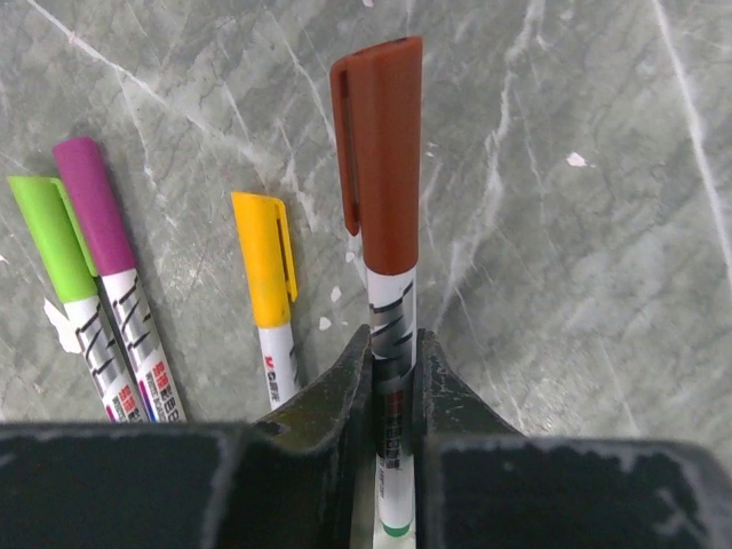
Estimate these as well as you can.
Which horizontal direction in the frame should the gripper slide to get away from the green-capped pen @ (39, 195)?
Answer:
right
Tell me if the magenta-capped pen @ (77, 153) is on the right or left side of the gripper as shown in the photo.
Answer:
left
